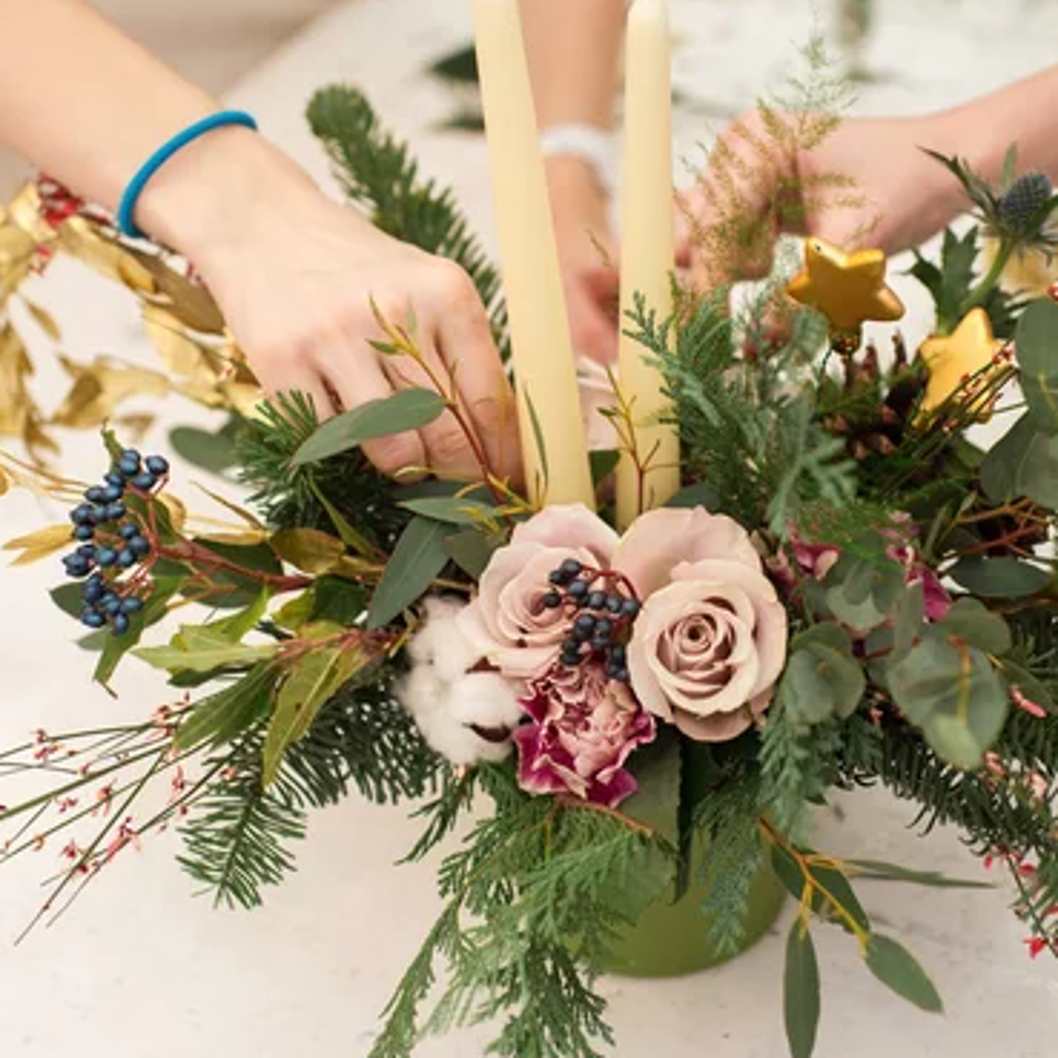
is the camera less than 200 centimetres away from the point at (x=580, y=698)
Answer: Yes.
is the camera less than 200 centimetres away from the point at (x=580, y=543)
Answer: Yes.
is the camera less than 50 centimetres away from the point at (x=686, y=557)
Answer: No.
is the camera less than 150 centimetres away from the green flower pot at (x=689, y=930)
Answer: Yes.
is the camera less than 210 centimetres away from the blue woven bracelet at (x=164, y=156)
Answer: Yes.
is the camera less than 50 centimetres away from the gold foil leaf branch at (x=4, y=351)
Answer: No.
